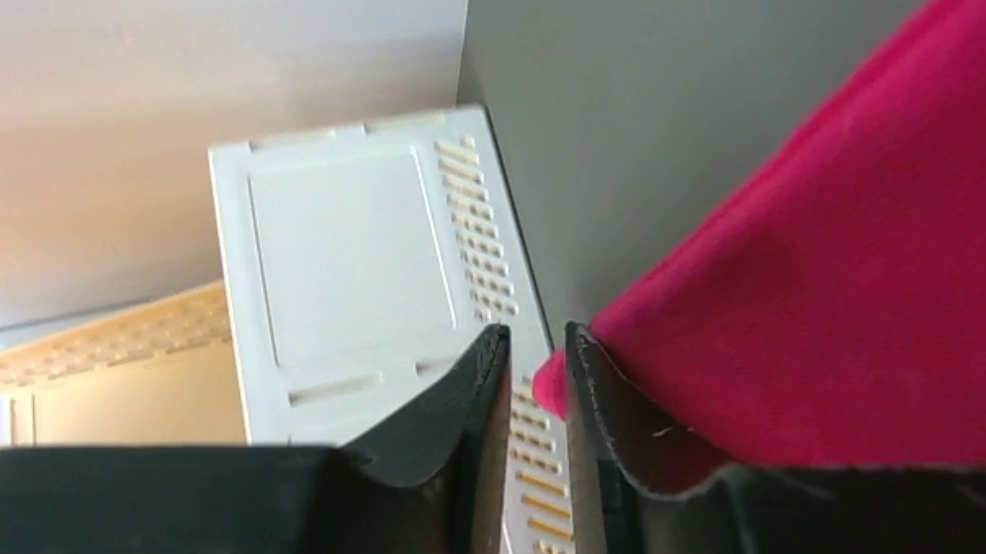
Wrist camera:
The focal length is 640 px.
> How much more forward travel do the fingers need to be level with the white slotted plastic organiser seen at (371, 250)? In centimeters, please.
4.4 centimeters
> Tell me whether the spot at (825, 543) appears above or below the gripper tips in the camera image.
below
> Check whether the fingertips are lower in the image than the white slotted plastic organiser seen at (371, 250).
yes
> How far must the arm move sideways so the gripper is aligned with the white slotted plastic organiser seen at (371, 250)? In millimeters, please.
50 millimeters to the left
